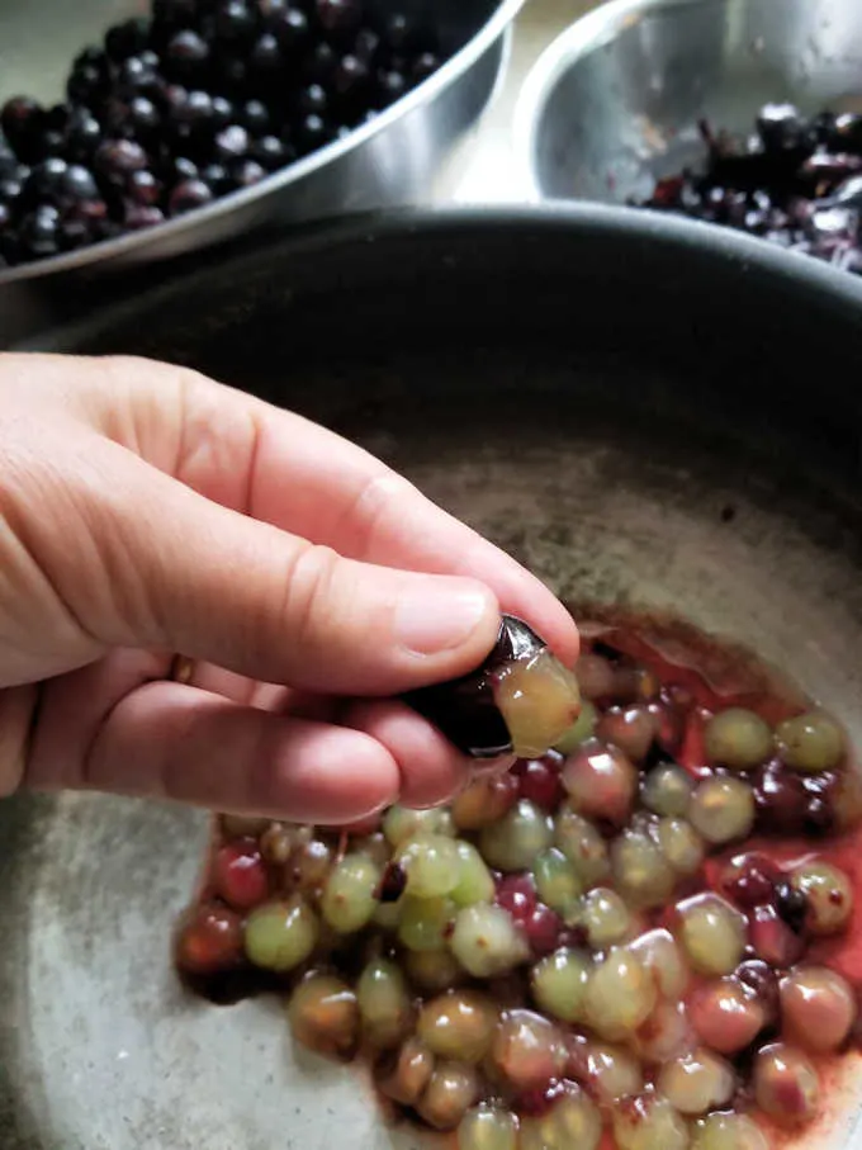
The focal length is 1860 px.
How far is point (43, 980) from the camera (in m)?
0.345
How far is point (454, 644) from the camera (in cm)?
27.7
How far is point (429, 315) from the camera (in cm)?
36.6
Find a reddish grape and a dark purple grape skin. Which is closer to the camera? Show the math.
Reddish grape: at (241, 874), depth ≈ 35.0 cm
Dark purple grape skin: at (477, 696), depth ≈ 28.2 cm
Compare the depths: 28.2 < 35.0
Answer: dark purple grape skin
